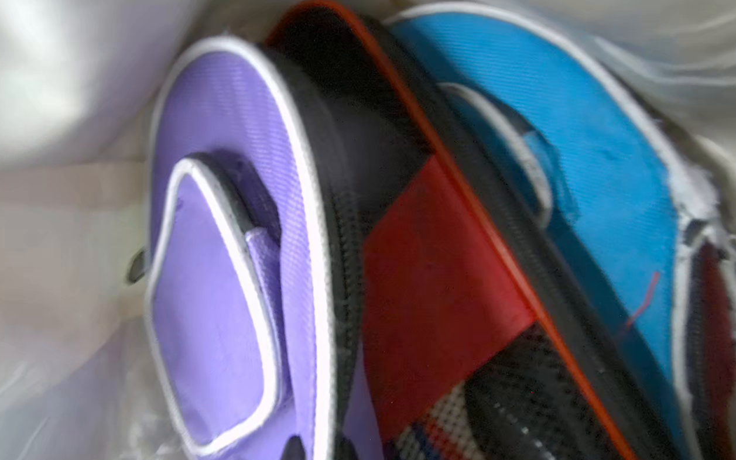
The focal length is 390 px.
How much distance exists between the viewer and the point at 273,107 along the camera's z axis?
3.77 inches

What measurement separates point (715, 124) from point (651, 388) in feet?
0.21

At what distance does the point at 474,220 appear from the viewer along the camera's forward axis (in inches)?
4.53

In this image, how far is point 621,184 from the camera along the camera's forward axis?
0.11 metres

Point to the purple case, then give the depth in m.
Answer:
(229, 282), 0.130 m

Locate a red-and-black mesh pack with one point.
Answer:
(437, 268)

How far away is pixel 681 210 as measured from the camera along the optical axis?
0.354 feet

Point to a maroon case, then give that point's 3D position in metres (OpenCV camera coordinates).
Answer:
[720, 355], at (0.091, 0.031, 0.113)

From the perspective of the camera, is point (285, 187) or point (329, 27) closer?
point (285, 187)

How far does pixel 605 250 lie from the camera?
0.381 ft

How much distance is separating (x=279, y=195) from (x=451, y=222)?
0.166 feet

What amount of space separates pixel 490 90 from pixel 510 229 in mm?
41

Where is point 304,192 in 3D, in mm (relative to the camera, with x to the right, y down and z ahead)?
(-15, -8, 88)

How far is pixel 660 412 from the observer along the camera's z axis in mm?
112

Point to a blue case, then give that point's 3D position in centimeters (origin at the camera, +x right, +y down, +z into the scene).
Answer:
(601, 166), at (6.2, -1.6, 11.4)

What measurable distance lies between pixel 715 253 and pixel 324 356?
4.01 inches

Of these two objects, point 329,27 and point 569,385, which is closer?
point 569,385

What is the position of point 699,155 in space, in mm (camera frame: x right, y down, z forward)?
(85, -18, 113)

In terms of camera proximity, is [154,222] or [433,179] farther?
[154,222]

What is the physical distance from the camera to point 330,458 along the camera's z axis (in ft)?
0.25

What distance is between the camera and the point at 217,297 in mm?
138
